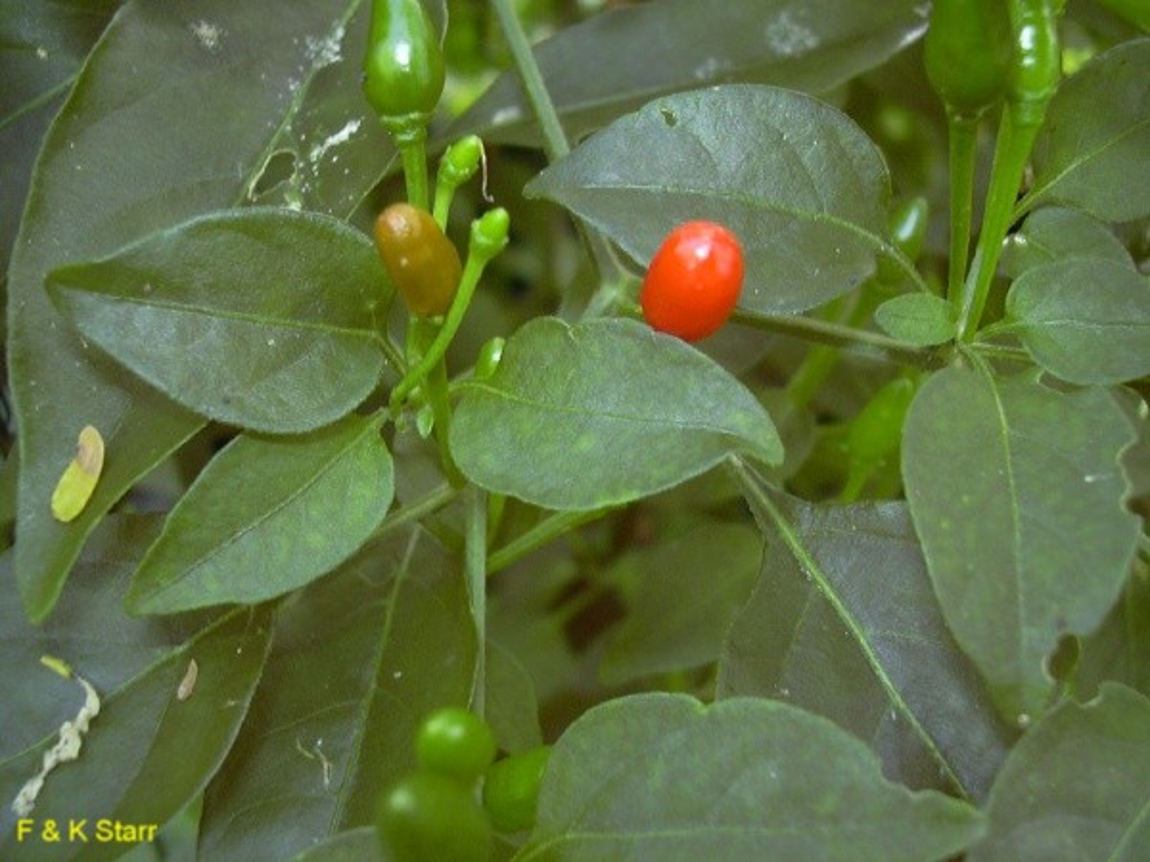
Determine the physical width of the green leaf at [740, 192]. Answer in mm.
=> about 20 mm
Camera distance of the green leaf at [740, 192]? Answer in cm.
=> about 19.8 cm
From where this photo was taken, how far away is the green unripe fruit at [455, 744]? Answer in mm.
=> about 160 mm
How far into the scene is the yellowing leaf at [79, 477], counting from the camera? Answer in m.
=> about 0.187 m
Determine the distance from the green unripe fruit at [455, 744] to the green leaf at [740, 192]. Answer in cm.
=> about 6.5 cm
